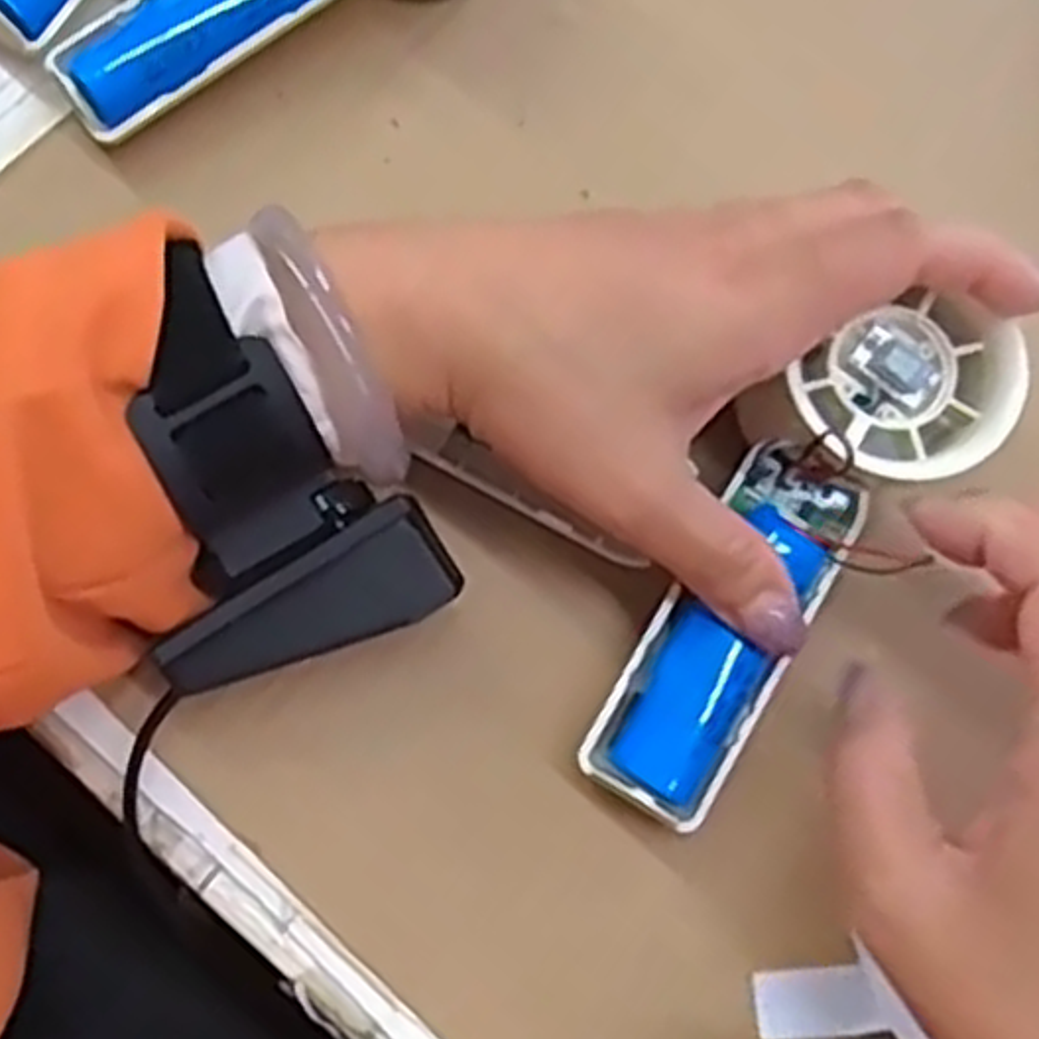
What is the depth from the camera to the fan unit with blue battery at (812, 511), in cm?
31.8
